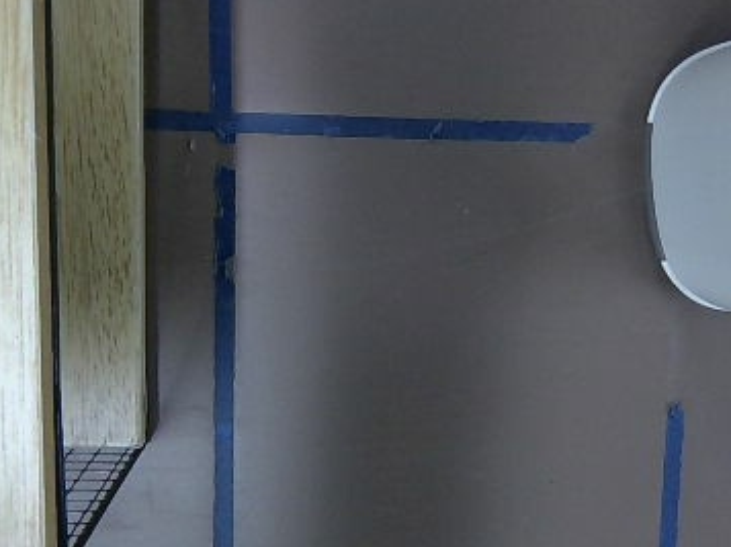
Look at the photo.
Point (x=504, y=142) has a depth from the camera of 47.8 centimeters.
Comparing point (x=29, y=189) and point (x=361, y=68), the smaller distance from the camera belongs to point (x=29, y=189).
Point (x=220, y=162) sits 47.4 centimeters from the camera.
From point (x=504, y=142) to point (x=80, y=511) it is 27.6 centimeters.
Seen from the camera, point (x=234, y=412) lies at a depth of 49.1 centimeters.
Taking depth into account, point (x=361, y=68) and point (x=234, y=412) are 18.5 centimeters apart.
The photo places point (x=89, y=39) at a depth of 45.4 centimeters.
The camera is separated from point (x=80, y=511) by 46.9 centimeters.
